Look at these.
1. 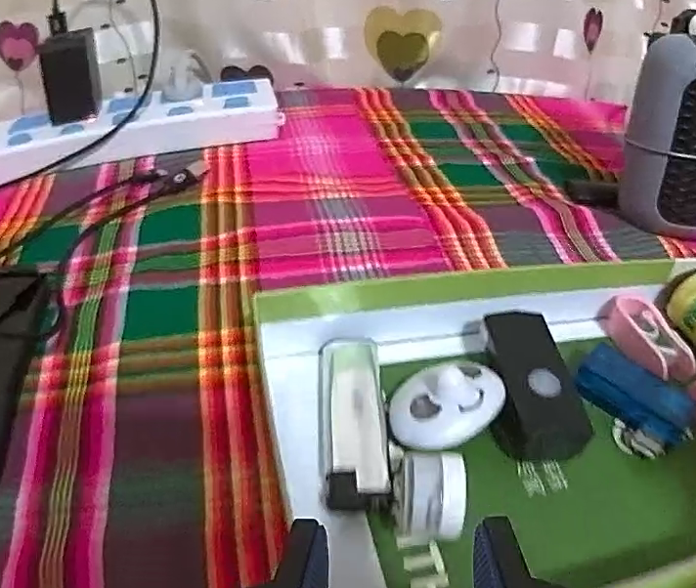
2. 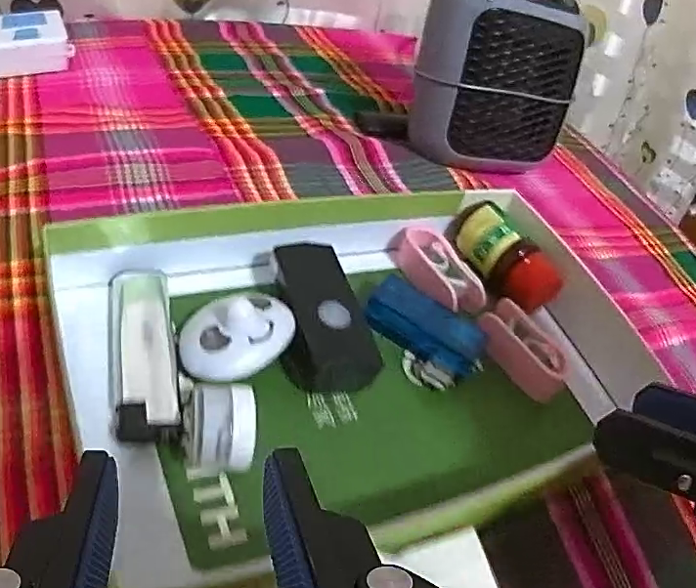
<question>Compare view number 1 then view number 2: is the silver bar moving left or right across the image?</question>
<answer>left</answer>
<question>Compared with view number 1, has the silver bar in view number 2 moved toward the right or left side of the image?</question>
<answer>left</answer>
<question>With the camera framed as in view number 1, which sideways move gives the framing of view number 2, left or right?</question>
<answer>right</answer>
